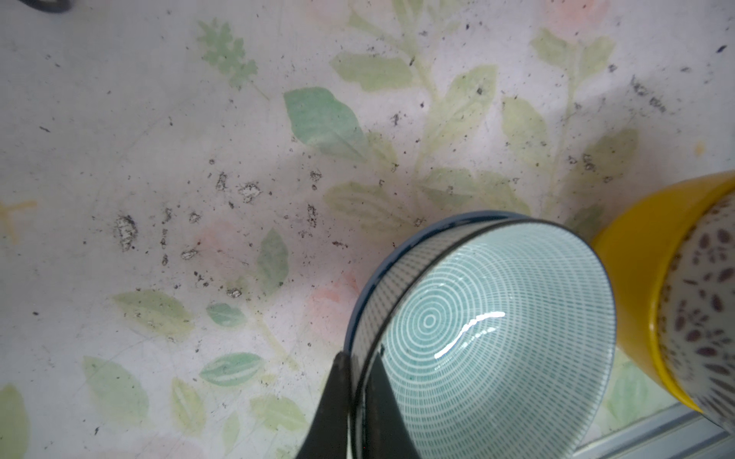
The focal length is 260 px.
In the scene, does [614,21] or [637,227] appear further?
[614,21]

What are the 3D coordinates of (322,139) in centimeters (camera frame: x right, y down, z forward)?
(-2.0, -4.3, 14.6)

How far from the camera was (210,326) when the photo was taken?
0.15 metres

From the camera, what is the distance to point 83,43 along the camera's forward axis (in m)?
0.13

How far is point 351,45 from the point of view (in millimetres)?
142

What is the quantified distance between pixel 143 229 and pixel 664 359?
26.0 cm

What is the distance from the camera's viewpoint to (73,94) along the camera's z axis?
13.2 cm

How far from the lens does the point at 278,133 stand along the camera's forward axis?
0.14 metres

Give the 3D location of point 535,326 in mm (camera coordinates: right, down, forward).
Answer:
(86, 48, 125)

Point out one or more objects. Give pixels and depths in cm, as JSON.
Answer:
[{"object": "pale teal bowl", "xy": [497, 337], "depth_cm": 13.4}, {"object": "yellow bowl", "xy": [636, 278], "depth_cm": 11.9}]

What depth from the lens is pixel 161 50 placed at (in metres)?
0.13

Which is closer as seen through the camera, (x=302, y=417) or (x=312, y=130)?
(x=312, y=130)

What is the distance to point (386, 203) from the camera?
0.15 metres

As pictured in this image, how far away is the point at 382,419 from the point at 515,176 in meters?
0.15

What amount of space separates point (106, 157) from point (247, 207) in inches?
2.97

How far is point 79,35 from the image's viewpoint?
5.08 inches

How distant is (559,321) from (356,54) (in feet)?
0.53
